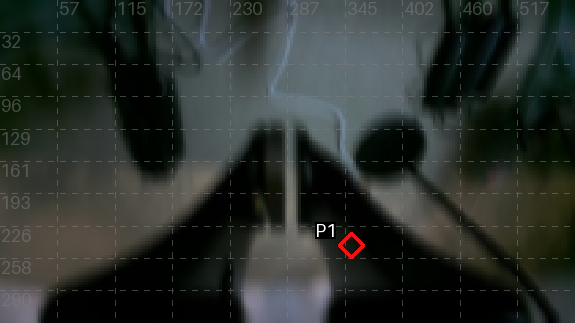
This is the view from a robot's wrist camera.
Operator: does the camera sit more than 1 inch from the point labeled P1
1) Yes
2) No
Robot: 1) Yes
